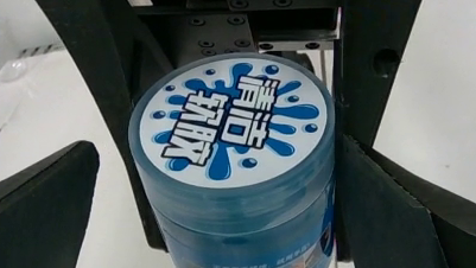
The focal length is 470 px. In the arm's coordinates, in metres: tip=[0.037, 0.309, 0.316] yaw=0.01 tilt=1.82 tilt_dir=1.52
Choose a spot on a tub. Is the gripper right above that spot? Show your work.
Tub: pixel (235, 180)
Going straight down, the gripper lands at: (215, 149)
Offset right in the image ≈ 0.008 m
Offset up in the image ≈ -0.023 m
Image right, in the arm's axes = (cos(yaw), sin(yaw)) = (cos(0.01), sin(0.01)) = (1.000, 0.010)
Image up, in the arm's axes = (-sin(yaw), cos(yaw)) = (-0.010, 1.000)
Move = offset right * image right + offset up * image up = 0.008 * (1.000, 0.010) + (-0.023) * (-0.010, 1.000) = (0.008, -0.023) m
New position = tip + move = (0.037, 0.309) + (0.008, -0.023) = (0.045, 0.286) m
Distance to move = sqrt(0.008^2 + (-0.023)^2) = 0.024 m
Lined up (within 0.02 m)? 0.024 >= 0.02, so no
